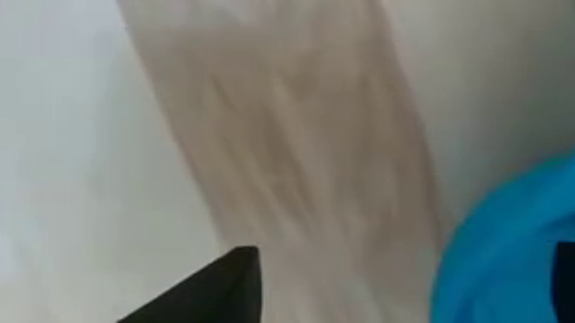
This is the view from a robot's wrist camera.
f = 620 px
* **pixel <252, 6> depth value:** 11.5 centimeters.
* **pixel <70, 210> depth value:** 13.4 centimeters.
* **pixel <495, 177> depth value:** 11.8 centimeters.
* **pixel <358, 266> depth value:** 12.8 centimeters.
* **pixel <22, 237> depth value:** 13.8 centimeters.
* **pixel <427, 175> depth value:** 12.0 centimeters.
